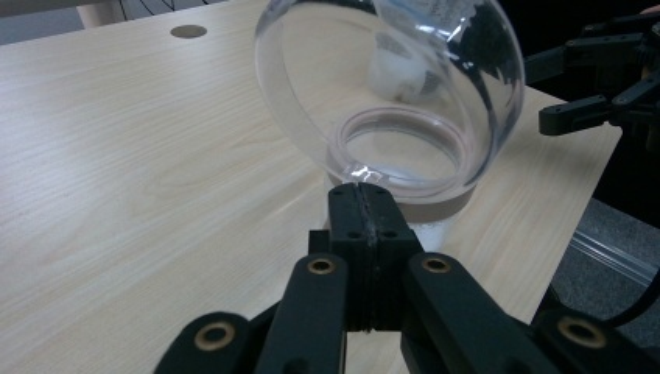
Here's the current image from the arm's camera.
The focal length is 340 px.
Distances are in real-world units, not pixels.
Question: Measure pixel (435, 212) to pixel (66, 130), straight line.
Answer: 0.335 m

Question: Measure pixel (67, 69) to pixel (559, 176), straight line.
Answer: 0.537 m

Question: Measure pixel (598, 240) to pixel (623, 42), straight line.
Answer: 0.961 m

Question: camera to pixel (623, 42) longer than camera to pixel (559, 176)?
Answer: nope

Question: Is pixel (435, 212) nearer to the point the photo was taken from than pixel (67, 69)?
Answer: yep

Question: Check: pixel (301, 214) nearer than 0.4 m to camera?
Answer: yep

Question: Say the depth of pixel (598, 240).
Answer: 0.991 m

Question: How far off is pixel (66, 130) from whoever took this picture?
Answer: 0.307 m

